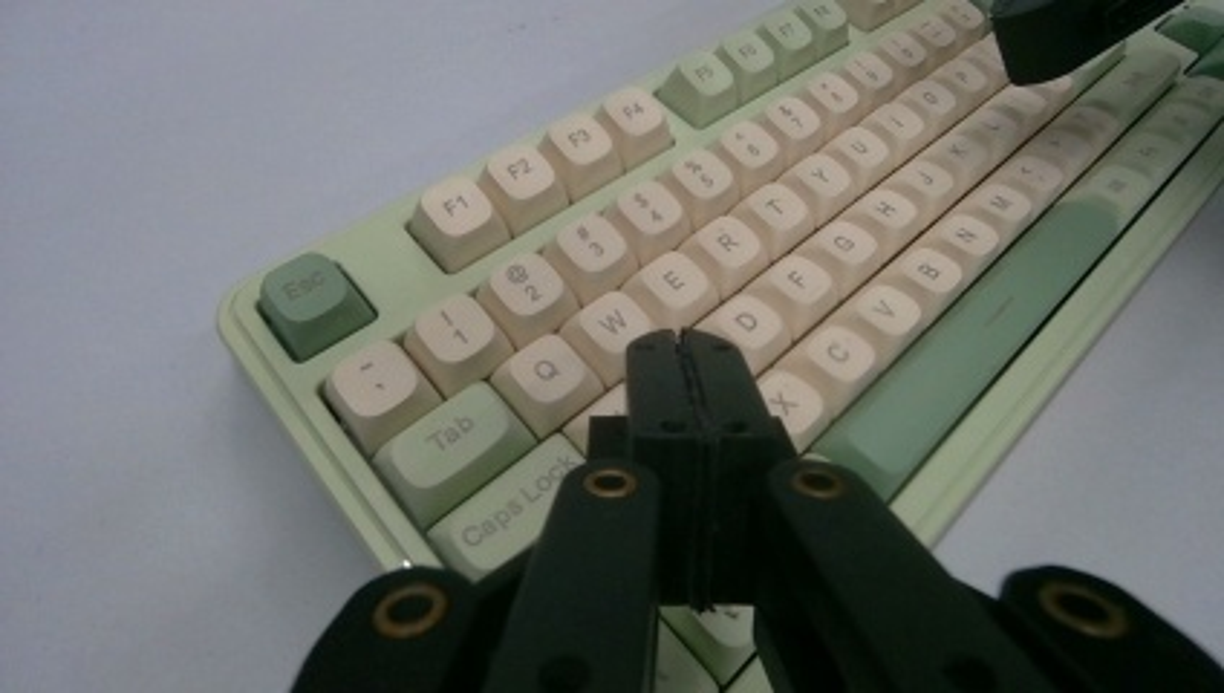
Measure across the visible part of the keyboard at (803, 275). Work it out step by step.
Actual size ~ 24.6 cm
Opposite edges: (220, 324), (1163, 246)
Size in pixels = sqrt((1163 - 220)**2 + (324 - 246)**2) = 946 px
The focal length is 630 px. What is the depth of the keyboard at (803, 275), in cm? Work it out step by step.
Depth = focal length * actual size / size in pixels = 630 * 24.6 / 946 = 16.4 cm
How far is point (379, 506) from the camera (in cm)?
11.9
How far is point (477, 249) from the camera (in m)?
0.15
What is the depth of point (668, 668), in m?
0.10
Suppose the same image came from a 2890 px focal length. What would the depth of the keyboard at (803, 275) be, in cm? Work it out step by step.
Depth = focal length * actual size / size in pixels = 2890 * 24.6 / 946 = 75.2 cm
